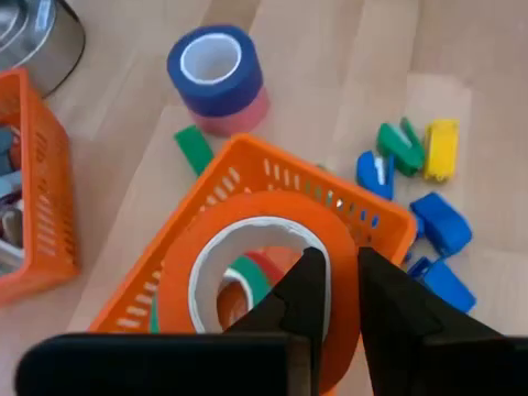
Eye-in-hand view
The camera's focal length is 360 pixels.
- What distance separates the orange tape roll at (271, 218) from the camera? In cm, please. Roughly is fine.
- 11cm
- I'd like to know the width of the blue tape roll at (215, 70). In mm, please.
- 57mm
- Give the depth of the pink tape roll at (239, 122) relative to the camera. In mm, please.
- 255mm
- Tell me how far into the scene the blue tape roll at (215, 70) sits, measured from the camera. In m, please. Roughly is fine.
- 0.24m
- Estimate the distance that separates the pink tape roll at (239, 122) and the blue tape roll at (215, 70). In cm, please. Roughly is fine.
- 4cm
